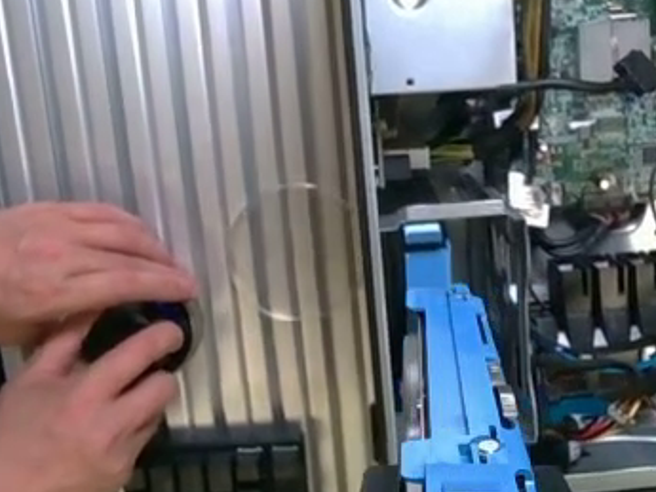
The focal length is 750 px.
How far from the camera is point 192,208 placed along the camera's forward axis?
0.51 meters

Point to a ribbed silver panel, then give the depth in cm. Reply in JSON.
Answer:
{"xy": [145, 29], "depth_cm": 48.1}

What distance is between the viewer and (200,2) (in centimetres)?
47.6

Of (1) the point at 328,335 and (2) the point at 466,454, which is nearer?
(2) the point at 466,454

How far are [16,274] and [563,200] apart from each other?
32.7 centimetres

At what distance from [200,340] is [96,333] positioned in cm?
7.9

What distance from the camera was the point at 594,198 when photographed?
1.513ft

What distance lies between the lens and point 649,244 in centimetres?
48.3

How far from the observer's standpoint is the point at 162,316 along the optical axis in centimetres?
47.9

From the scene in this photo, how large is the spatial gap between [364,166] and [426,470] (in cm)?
21.0

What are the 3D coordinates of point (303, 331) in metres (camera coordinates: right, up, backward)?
(-0.016, -0.058, -0.521)

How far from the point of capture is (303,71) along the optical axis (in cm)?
48.2

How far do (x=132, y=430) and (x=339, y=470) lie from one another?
0.548 feet

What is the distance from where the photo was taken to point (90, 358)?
47.0cm

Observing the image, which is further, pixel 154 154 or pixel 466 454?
pixel 154 154

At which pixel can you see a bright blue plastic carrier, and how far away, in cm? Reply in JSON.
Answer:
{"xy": [457, 373], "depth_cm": 16.1}

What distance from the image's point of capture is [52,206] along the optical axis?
463 mm

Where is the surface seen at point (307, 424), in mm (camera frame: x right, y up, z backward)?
(-13, -125, -535)

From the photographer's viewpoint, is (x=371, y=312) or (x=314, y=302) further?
(x=314, y=302)
